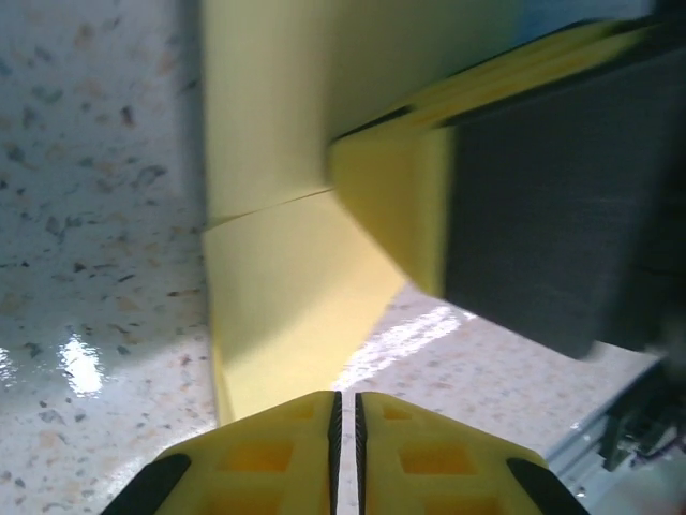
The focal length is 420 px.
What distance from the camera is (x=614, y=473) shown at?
1.173ft

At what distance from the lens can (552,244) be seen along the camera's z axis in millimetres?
74

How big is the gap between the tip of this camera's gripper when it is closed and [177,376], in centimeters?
4.6

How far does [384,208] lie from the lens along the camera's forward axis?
0.09 metres

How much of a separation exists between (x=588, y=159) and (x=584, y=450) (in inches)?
12.28

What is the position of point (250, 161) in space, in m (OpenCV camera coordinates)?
(-0.022, -0.022, 0.097)

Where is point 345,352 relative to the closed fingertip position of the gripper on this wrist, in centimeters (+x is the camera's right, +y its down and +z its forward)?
(0.0, -0.3, 4.3)

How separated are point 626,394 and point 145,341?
0.33 m

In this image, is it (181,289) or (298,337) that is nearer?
(181,289)

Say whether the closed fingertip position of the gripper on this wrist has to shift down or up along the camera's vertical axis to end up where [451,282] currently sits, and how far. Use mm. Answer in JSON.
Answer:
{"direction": "up", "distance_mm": 29}

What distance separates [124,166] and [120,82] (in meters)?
0.02

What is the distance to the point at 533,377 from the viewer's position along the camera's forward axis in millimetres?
214

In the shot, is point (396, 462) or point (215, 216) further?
point (215, 216)

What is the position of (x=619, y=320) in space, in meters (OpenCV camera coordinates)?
(0.055, 0.013, 0.082)

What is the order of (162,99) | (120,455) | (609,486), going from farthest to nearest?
(609,486) > (120,455) > (162,99)

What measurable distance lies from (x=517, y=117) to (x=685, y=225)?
0.04 metres

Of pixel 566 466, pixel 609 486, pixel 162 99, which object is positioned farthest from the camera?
pixel 609 486

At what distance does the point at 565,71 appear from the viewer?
68mm

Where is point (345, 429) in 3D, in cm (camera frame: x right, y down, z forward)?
(0.1, 6.2, 15.0)

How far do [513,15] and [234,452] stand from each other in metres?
0.13

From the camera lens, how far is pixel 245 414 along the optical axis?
0.12 metres

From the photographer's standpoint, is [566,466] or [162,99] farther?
[566,466]

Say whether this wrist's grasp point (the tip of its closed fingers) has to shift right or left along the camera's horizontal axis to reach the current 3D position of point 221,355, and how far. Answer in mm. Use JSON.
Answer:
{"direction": "left", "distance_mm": 34}

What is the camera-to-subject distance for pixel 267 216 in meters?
0.10

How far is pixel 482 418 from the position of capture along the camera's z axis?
0.20 meters

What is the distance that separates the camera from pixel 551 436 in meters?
0.26
